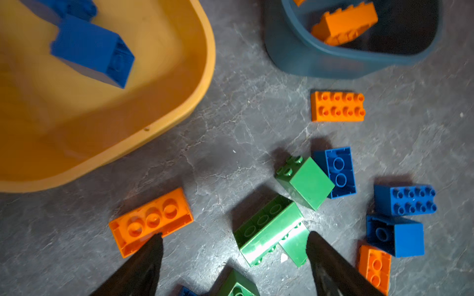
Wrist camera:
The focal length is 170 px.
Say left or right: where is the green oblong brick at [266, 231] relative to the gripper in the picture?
right
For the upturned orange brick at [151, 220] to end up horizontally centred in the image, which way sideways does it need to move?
right
